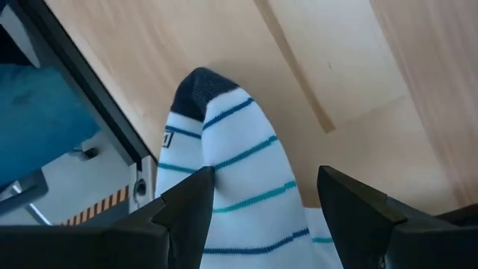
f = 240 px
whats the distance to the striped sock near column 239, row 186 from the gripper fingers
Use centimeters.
1.3 cm
